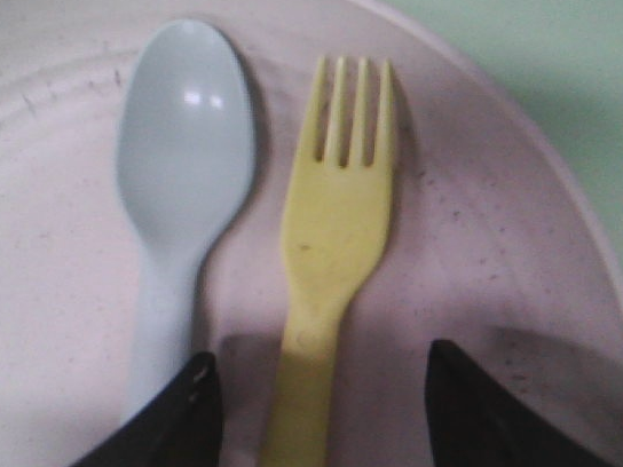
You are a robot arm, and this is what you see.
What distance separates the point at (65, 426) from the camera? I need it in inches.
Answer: Roughly 5.0 in.
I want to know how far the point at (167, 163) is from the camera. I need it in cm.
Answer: Roughly 13.3 cm.
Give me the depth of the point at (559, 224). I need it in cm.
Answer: Roughly 12.0 cm.
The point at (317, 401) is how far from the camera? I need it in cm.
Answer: Roughly 12.2 cm.
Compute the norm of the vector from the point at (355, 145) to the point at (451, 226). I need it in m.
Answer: Roughly 0.031 m.
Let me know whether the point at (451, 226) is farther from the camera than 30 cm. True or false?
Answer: False.
